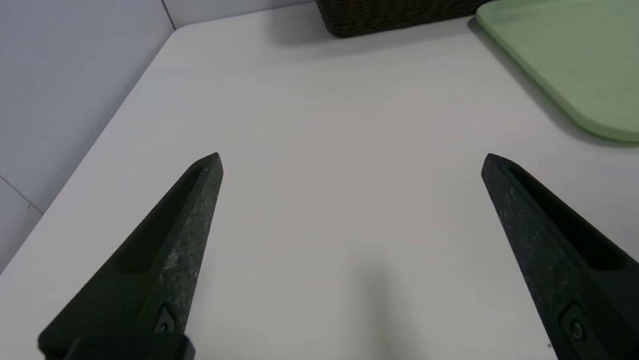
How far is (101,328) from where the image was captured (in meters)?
0.06

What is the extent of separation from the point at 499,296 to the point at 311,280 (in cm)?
10.3

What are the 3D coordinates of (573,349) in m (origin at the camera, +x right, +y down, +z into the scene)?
(0.055, 0.037, 0.075)

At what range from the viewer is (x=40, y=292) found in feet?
0.78

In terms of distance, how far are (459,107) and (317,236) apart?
0.17m

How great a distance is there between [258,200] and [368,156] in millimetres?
91

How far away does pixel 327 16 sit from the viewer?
417mm

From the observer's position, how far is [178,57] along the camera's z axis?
0.48m

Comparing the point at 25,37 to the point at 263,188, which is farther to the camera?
the point at 25,37

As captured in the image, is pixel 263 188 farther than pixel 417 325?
Yes

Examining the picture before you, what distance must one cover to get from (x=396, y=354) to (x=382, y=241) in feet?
0.22

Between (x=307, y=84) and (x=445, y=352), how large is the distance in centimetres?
28.4

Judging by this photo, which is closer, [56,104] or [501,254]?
[501,254]

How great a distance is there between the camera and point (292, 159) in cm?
28.6

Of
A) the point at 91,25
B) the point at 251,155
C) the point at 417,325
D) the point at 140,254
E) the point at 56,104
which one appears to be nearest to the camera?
the point at 140,254

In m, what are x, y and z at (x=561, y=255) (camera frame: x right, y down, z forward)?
(0.055, 0.017, 0.078)

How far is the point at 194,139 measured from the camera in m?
0.33

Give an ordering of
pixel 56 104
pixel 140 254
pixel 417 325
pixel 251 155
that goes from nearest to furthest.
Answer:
pixel 140 254 < pixel 417 325 < pixel 251 155 < pixel 56 104

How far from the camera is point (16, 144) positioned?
0.29m

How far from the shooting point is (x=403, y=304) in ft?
0.62

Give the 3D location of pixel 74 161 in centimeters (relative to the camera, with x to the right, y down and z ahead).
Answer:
(-24.5, -1.9, 34.8)

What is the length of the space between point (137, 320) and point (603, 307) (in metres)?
0.09

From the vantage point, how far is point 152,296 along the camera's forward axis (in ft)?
0.23
